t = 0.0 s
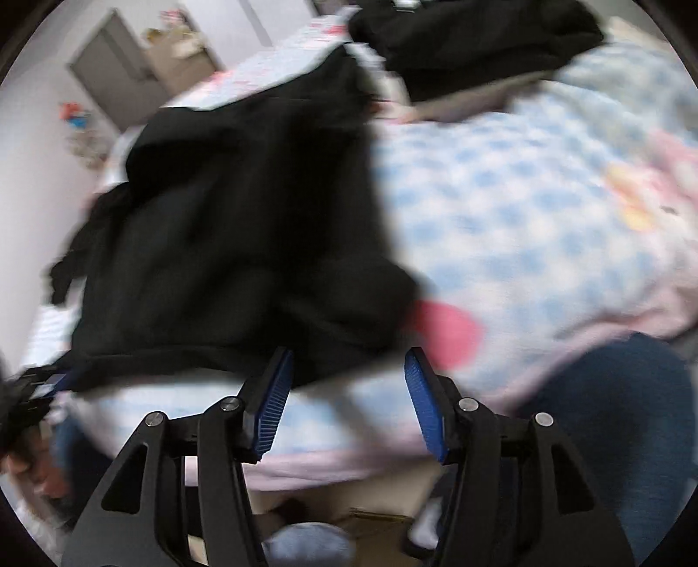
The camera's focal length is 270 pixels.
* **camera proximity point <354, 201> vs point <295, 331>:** Point <295, 331>
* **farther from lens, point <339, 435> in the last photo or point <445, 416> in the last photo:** Point <339, 435> in the last photo
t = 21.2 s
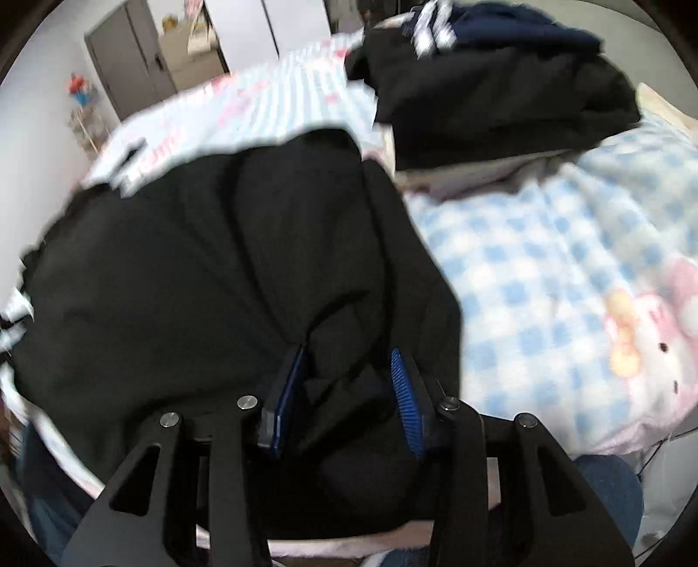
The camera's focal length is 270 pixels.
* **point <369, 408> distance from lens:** 10 cm
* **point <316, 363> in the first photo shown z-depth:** 14 cm
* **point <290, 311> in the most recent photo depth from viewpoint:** 13 cm
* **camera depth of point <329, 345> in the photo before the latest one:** 14 cm
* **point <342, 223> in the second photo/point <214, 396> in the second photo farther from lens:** Point <342, 223> in the second photo
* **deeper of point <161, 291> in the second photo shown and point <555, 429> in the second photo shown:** Point <161, 291> in the second photo shown
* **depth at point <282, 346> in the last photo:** 13 cm
